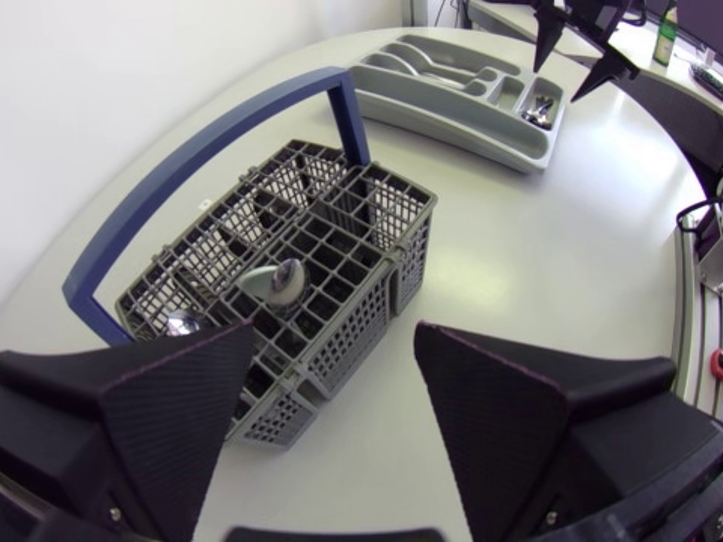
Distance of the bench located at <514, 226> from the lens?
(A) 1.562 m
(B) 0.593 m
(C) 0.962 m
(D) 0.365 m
D
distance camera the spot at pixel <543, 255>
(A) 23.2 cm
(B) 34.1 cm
B
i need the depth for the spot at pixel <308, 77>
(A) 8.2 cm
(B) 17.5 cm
B
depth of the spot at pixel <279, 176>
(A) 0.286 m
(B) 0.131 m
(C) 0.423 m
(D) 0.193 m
A
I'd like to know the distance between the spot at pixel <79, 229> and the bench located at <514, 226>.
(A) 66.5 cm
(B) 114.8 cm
A
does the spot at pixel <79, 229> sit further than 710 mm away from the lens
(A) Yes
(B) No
B
